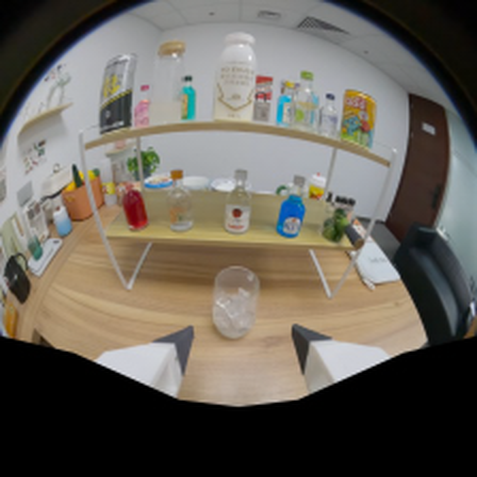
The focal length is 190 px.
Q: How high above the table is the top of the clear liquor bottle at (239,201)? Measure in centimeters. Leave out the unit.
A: 23.7
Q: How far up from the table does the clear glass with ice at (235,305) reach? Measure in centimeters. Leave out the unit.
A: 13.4
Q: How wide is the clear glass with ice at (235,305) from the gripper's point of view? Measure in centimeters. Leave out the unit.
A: 5.8
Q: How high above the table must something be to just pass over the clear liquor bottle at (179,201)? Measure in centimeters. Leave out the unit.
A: 25.0
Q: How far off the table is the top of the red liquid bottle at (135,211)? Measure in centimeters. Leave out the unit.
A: 23.5
